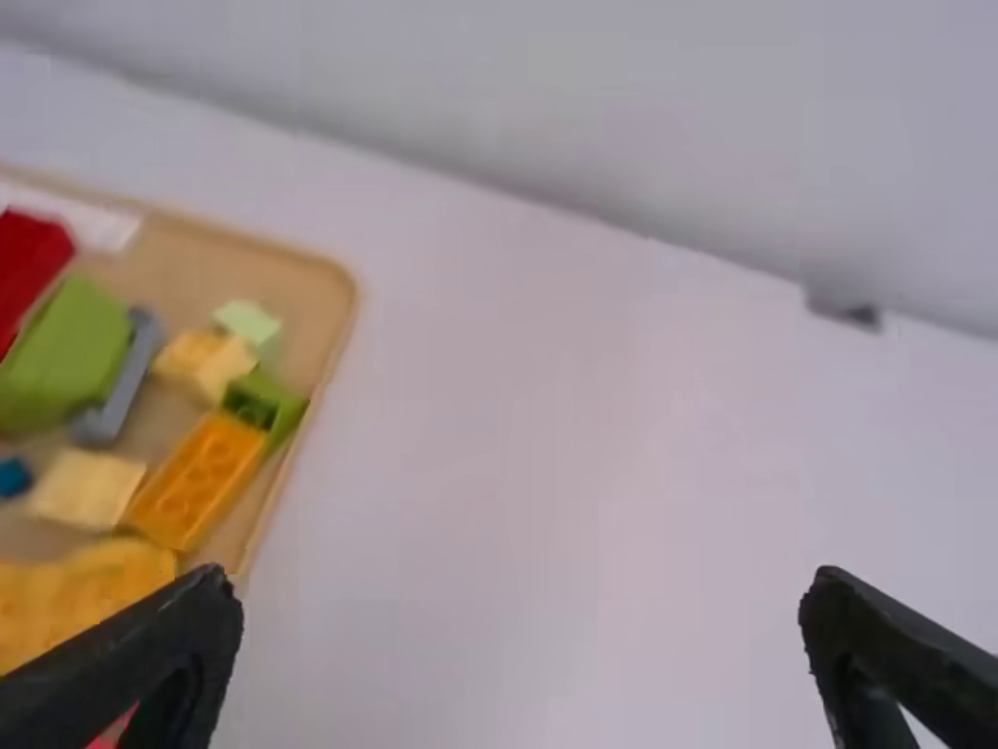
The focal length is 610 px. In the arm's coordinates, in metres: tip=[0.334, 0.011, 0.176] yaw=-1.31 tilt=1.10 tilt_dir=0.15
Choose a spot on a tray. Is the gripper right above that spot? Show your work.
Tray: at (184, 284)
Spot straight below the gripper: (413, 745)
Error right in the picture: about -0.161 m
Error up in the picture: about 0.234 m
Picture right, in the arm's axes = (cos(yaw), sin(yaw)) = (cos(-1.31), sin(-1.31)) = (0.258, -0.966)
Picture up, in the arm's axes = (-sin(yaw), cos(yaw)) = (0.966, 0.258)
Move = error right * picture right + error up * picture up = -0.161 * (0.258, -0.966) + 0.234 * (0.966, 0.258) = (0.185, 0.216) m
New position = tip + move = (0.334, 0.011) + (0.185, 0.216) = (0.519, 0.227) m
Length of the move = sqrt(0.185^2 + 0.216^2) = 0.284 m
Lined up (within 0.02 m)? 0.284 >= 0.02, so no
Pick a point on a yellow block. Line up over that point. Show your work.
Yellow block: at (197, 479)
Spot straight below the gripper: (413, 745)
Error right in the picture: about -0.114 m
Error up in the picture: about 0.103 m
Picture right, in the arm's axes = (cos(yaw), sin(yaw)) = (cos(-1.31), sin(-1.31)) = (0.258, -0.966)
Picture up, in the arm's axes = (-sin(yaw), cos(yaw)) = (0.966, 0.258)
Move = error right * picture right + error up * picture up = -0.114 * (0.258, -0.966) + 0.103 * (0.966, 0.258) = (0.070, 0.137) m
New position = tip + move = (0.334, 0.011) + (0.070, 0.137) = (0.404, 0.148) m
Length of the move = sqrt(0.070^2 + 0.137^2) = 0.154 m
Lined up already (within 0.02 m)? 0.154 >= 0.02, so no
